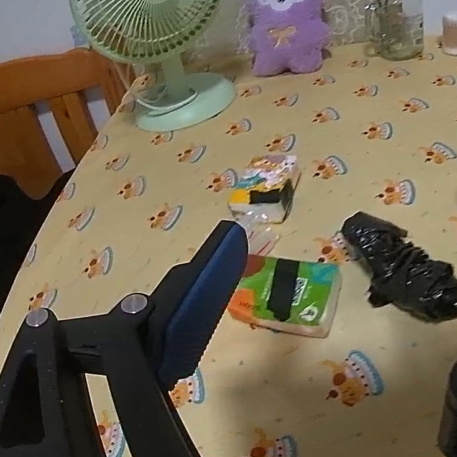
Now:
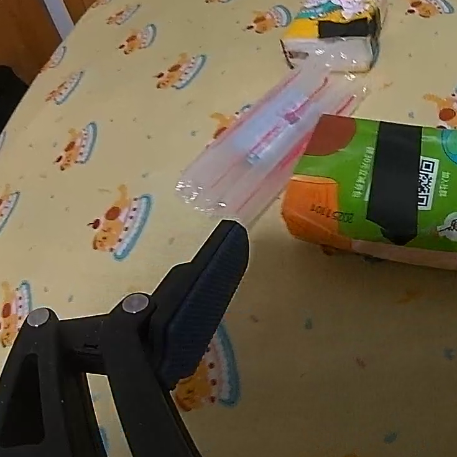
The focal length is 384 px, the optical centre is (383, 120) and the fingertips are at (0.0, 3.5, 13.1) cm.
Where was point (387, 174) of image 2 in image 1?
[279, 287]
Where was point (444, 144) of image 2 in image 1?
[311, 270]
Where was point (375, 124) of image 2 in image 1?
[275, 259]
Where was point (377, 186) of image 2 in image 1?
[273, 292]
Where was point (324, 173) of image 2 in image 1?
[247, 286]
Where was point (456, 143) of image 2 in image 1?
[317, 270]
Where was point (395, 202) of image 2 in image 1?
[281, 301]
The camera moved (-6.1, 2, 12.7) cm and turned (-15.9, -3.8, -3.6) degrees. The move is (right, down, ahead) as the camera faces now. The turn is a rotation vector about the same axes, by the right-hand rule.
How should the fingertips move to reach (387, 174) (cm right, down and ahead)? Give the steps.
In image 1: (279, 287)
Lens distortion: too large to triangulate
Depth by eye ≈ 13.9 cm
Right of the camera = (x − centre x) × depth / focal length = (387 − 383) × 13.9 / 384 = 0.1 cm
Down from the camera = (y − centre y) × depth / focal length = (174 − 120) × 13.9 / 384 = 2.0 cm
From the fingertips = (right, down, depth) − fingertips = (0.1, 2.0, 13.9) − (0.0, 3.5, 13.1) = (0.1, -1.5, 0.8) cm
Would closing now pinch that exact spot? maybe
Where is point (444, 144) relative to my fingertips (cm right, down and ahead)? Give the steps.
In image 1: (311, 270)
Lens distortion: too large to triangulate
Depth by eye ≈ 14.9 cm
Right of the camera = (x − centre x) × depth / focal length = (444 − 383) × 14.9 / 384 = 2.4 cm
Down from the camera = (y − centre y) × depth / focal length = (144 − 120) × 14.9 / 384 = 0.9 cm
From the fingertips = (right, down, depth) − fingertips = (2.4, 0.9, 14.9) − (0.0, 3.5, 13.1) = (2.4, -2.6, 1.8) cm
Would closing now pinch that exact spot? no
